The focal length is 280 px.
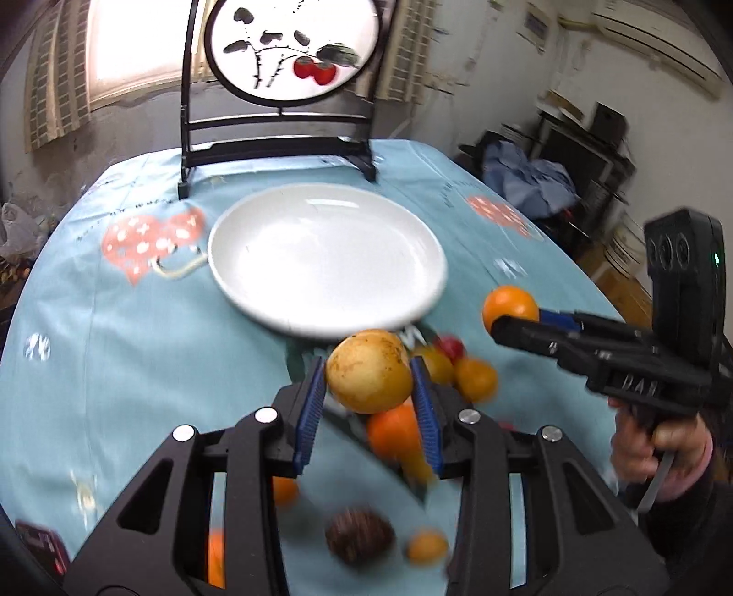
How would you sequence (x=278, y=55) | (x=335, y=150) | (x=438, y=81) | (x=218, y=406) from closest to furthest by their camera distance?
(x=218, y=406) < (x=278, y=55) < (x=335, y=150) < (x=438, y=81)

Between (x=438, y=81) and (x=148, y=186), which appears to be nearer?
(x=148, y=186)

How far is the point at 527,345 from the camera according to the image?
0.442 feet

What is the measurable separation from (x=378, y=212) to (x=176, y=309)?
0.917 ft

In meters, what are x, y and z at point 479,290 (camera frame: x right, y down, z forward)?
(0.140, 0.000, 0.329)

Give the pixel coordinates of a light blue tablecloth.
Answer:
[115,344]

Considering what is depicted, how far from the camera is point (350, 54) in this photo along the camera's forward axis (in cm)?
35.2

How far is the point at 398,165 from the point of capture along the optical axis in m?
0.583

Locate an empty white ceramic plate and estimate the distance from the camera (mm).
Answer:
(328, 257), 312 mm

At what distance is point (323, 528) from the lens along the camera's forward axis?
0.434ft

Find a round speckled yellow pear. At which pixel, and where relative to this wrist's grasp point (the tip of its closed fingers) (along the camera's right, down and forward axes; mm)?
[369,372], offset (1, -4, -27)

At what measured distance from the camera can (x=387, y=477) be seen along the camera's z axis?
16.7 centimetres

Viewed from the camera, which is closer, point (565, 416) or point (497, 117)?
point (565, 416)

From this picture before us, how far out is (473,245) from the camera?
38.6 cm

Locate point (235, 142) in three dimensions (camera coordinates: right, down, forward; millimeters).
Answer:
(-231, -261, 409)

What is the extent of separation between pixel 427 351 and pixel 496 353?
0.100 metres

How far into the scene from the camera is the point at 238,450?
6.0 cm

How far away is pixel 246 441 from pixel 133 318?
23.4 centimetres

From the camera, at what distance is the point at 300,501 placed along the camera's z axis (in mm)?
143

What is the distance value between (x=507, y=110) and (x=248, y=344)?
5.502 feet
